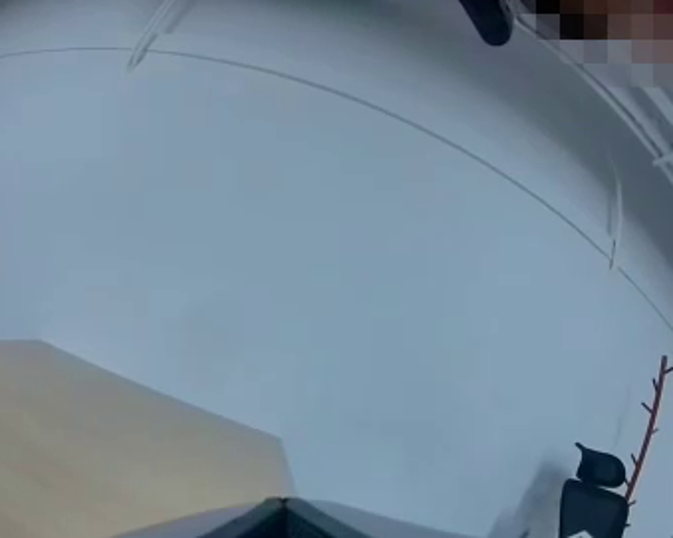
How far off is the point at (155, 269) from whoever took this picture?
1) 91.7 centimetres
2) 133.9 centimetres
1)
From where this photo was taken, how far away is the point at (108, 493)?
1) 25.9 centimetres
2) 92.7 centimetres
3) 49.0 centimetres
4) 175.2 centimetres
1)
How far would I have to move to get from the point at (314, 159) to the point at (348, 336) in a straight line?
1) 65.7 centimetres
2) 125.8 centimetres
3) 240.9 centimetres
1)
Between the point at (348, 336) and the point at (451, 265), what's closest to the camera?
1) the point at (451, 265)
2) the point at (348, 336)
2)
Check: the point at (314, 159) nearer than 60 centimetres to camera?
1) No
2) Yes
1)
The point at (261, 167) — depth?
1) 223.3 centimetres
2) 108.3 centimetres
2)
